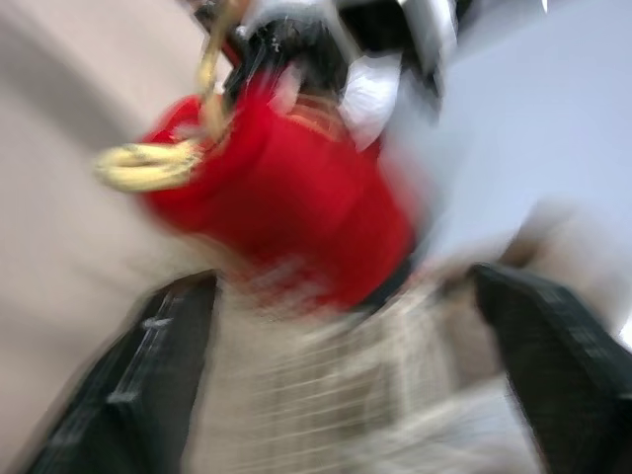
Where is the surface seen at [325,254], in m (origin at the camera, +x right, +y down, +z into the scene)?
(0.003, 0.005, 0.120)

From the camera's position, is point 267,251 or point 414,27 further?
point 414,27

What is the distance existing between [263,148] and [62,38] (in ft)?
1.119

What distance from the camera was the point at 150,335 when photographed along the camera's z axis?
6.8cm

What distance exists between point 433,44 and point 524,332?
6.02 inches

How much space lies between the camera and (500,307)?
0.089m

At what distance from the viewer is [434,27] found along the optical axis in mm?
174

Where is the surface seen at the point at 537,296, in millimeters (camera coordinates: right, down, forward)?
(44, 11, 75)

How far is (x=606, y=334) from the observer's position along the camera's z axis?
0.212ft

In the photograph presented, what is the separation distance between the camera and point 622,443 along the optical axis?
5.6cm

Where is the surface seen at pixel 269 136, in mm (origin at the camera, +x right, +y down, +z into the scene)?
(-12, -27, 101)

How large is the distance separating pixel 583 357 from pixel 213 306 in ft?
0.263

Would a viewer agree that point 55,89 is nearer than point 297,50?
No

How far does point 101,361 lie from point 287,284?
7.0 centimetres

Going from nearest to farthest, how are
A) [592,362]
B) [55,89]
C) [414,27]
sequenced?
1. [592,362]
2. [414,27]
3. [55,89]

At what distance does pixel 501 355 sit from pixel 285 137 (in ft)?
0.251

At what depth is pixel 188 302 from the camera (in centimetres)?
8.1

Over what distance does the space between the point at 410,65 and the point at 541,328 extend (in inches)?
6.66

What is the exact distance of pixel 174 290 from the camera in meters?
0.080

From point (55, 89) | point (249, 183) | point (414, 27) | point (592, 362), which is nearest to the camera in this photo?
point (592, 362)

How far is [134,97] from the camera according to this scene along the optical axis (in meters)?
0.375

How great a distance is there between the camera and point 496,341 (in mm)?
93

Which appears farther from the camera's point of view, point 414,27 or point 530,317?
point 414,27
